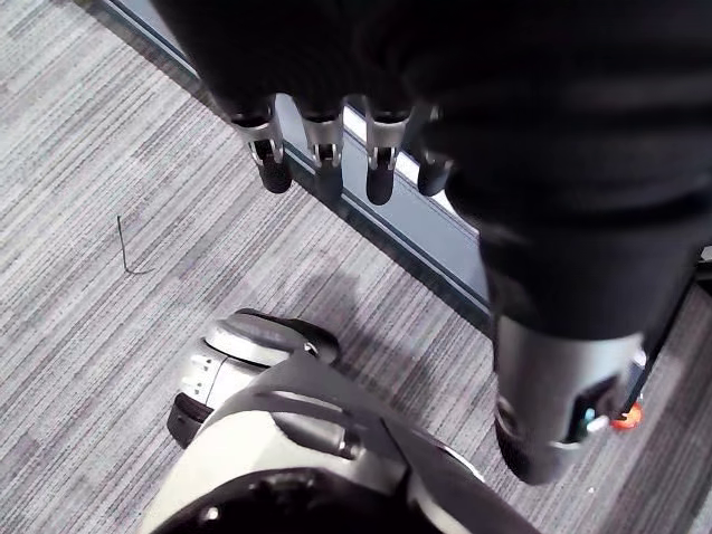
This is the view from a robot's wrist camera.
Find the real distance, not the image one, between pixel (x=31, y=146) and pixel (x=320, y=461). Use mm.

About 729 millimeters, straight-line.

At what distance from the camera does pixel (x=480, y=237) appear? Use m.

Roughly 0.076 meters from the viewpoint.

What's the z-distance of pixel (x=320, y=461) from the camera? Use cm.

Estimated at 11.4 centimeters.

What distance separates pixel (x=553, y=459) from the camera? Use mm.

About 115 millimeters.

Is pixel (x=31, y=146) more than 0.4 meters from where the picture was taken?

yep

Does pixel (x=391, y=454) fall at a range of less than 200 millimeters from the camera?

yep

